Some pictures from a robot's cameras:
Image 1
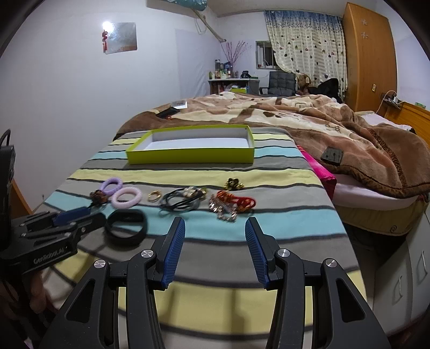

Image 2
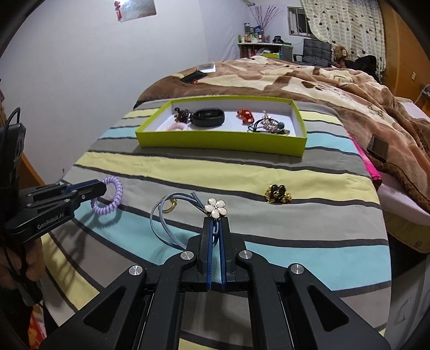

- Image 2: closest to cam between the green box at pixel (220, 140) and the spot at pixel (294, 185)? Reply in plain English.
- Looking at the green box at pixel (220, 140) and the spot at pixel (294, 185), what sits nearer the lens is the spot at pixel (294, 185).
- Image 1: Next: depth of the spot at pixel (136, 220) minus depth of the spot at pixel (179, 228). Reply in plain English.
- The spot at pixel (136, 220) sits deeper in the scene than the spot at pixel (179, 228), by 96 mm.
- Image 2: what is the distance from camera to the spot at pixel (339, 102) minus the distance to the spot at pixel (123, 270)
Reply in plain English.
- Measured from the camera, the spot at pixel (339, 102) sits behind the spot at pixel (123, 270) by 351 mm.
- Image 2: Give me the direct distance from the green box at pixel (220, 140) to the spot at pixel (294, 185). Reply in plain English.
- Between the green box at pixel (220, 140) and the spot at pixel (294, 185), the distance is 117 mm.
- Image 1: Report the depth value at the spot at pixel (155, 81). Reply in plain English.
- The range from the camera to the spot at pixel (155, 81) is 1624 mm.
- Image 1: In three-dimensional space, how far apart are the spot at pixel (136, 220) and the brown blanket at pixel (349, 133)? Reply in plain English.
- As the crow flies, the spot at pixel (136, 220) to the brown blanket at pixel (349, 133) is 992 mm.
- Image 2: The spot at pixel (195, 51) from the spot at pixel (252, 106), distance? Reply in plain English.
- The real-world distance between the spot at pixel (195, 51) and the spot at pixel (252, 106) is approximately 1847 mm.
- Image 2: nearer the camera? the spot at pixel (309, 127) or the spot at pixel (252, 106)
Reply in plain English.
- Comparing the spot at pixel (309, 127) with the spot at pixel (252, 106), the nearer to the camera is the spot at pixel (309, 127).
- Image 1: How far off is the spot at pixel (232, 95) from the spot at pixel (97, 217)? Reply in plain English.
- The estimated distance from the spot at pixel (232, 95) to the spot at pixel (97, 217) is 1636 mm.
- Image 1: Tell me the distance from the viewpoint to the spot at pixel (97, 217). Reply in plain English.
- In camera coordinates, the spot at pixel (97, 217) has a depth of 151 mm.
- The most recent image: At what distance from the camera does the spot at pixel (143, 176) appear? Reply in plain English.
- From where the picture was taken, the spot at pixel (143, 176) is about 223 mm away.
